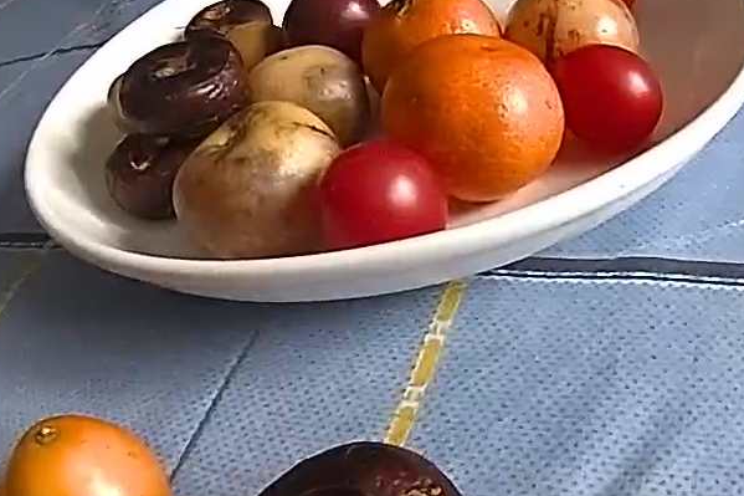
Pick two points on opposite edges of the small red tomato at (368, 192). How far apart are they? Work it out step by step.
Physical span ~ 2.8 cm
Edges: (321, 200), (438, 181)
Span in pixels = sqrt((438 - 321)**2 + (200 - 181)**2) = 119 px
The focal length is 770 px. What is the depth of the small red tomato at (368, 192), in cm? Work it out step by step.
Depth = focal length * physical span / span in pixels = 770 * 2.8 / 119 = 18.1 cm
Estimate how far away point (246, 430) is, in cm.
18.6
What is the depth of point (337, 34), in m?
0.252
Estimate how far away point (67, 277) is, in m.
0.253
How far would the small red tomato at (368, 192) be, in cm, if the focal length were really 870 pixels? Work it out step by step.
Depth = focal length * physical span / span in pixels = 870 * 2.8 / 119 = 20.5 cm
